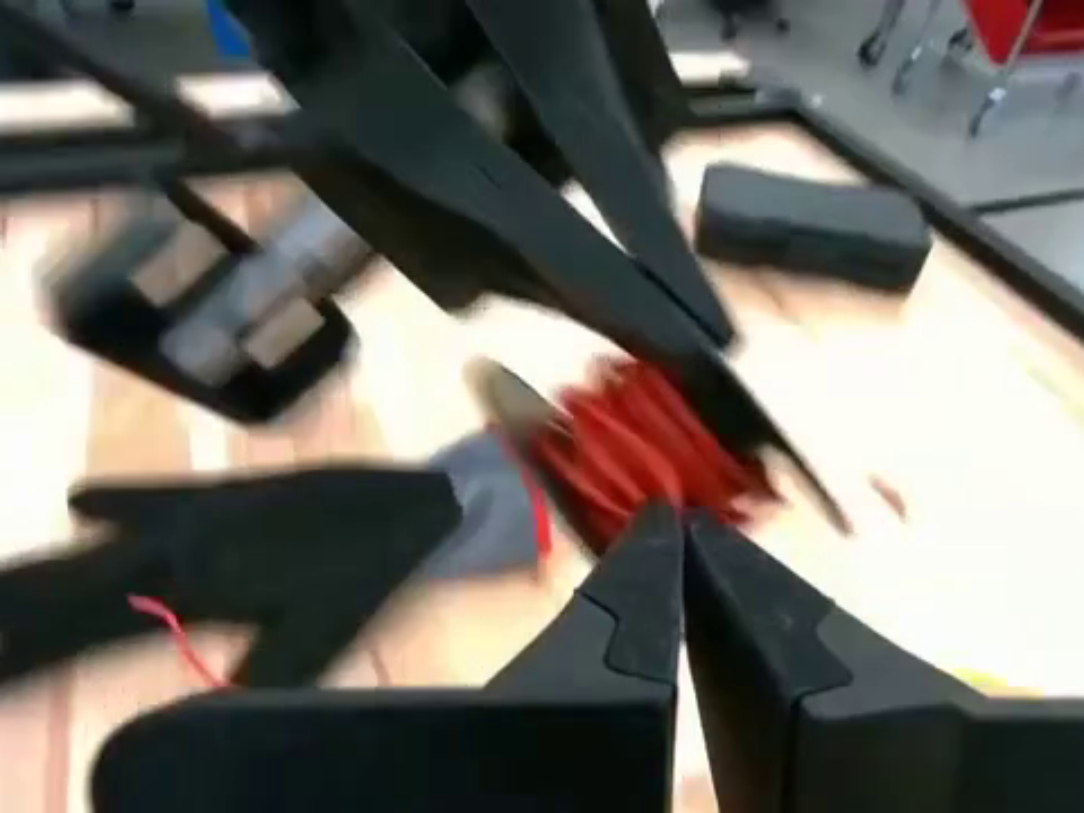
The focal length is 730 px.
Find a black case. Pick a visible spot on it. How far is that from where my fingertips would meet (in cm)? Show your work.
Where the fingertips would meet: pixel (685, 535), depth ≈ 10.9 cm
Black case: pixel (827, 229), depth ≈ 49.0 cm
Forward = object depth - fingertip depth = 49.0 - 10.9 = 38.1 cm
Right of the fingertips ≈ 13.3 cm
Down from the fingertips ≈ -14.1 cm
Distance = √(forward² + right² + down²) = √(38.1² + 13.3² + (-14.1)²) = 42.7 cm
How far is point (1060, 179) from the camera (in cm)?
259.7
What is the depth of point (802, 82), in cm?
300.8
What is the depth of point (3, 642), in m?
0.26
